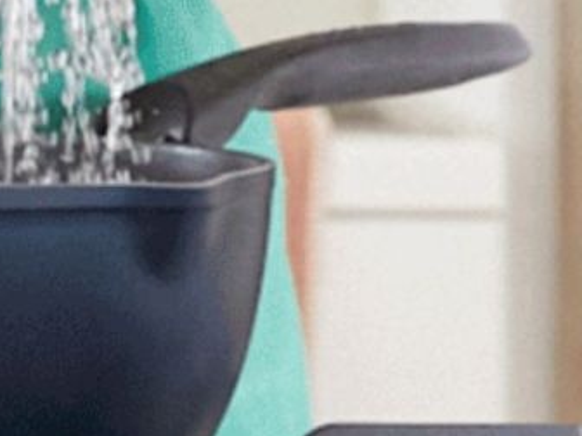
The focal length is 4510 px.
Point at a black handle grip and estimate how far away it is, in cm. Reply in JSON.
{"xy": [317, 76], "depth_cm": 140.2}
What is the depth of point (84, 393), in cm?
125.2
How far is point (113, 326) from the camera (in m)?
1.251
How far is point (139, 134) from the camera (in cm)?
139.9
